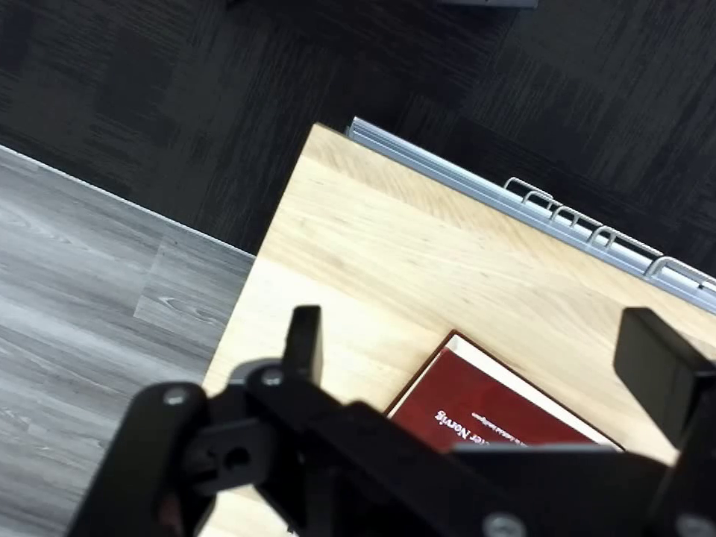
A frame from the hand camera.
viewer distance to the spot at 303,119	1.26m
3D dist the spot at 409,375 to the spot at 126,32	1.11m
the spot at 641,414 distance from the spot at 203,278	1.13m
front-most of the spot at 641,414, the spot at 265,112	the spot at 641,414
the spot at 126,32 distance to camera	1.21m
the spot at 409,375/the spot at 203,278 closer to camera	the spot at 409,375
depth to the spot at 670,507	0.07m
